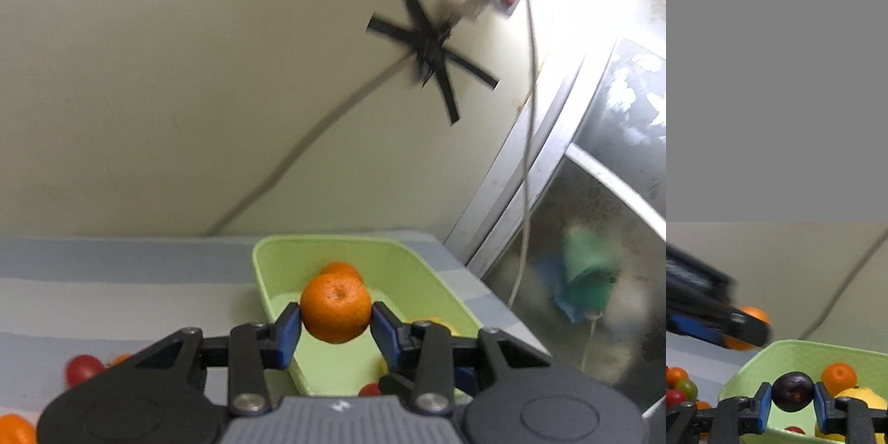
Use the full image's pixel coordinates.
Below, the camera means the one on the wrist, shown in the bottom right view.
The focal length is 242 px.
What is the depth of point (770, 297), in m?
0.390
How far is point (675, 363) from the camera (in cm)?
33.9
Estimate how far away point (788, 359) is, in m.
0.303
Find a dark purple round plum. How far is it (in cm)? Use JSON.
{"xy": [793, 391], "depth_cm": 12.9}
